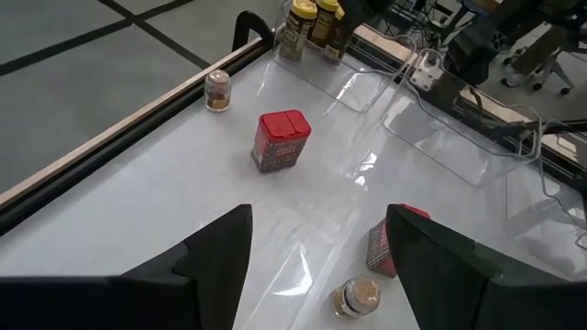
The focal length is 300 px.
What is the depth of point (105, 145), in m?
0.393
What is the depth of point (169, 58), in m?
1.797
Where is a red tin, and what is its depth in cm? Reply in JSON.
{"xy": [281, 140], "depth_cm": 39.1}
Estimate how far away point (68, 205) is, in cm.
34.8
